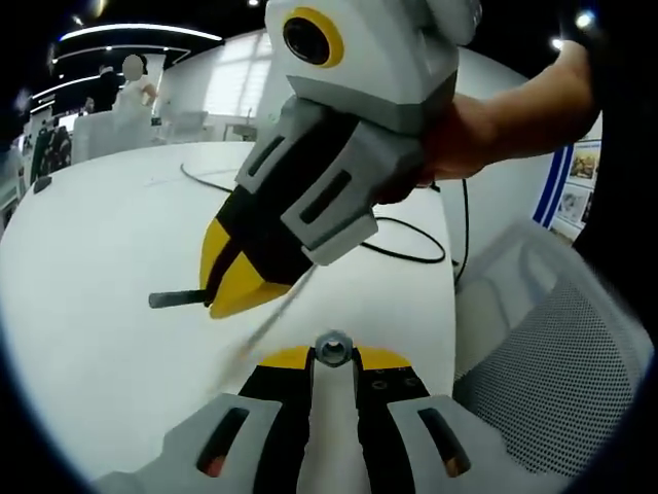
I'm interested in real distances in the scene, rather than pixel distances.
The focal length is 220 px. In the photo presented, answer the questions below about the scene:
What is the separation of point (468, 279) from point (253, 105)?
3.832 m

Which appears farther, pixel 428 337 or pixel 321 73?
pixel 428 337

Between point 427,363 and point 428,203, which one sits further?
point 428,203

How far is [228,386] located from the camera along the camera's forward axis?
0.359 ft

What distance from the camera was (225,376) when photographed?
0.115 m

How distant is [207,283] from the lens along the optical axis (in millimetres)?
109

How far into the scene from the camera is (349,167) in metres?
0.084

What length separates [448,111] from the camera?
0.082 meters

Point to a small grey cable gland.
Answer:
(331, 346)

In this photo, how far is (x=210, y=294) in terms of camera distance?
110 mm

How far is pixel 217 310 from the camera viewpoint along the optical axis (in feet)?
0.340

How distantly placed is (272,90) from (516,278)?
3.661 meters

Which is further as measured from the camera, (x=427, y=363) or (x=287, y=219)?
(x=427, y=363)

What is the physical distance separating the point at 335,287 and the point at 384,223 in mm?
273

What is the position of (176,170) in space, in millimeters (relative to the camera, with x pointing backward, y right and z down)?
(-440, -414, -210)

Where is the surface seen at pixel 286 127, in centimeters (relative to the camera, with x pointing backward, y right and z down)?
(-10.2, -2.5, -6.6)

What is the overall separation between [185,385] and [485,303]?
37.2 centimetres

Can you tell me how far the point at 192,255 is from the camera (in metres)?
0.206
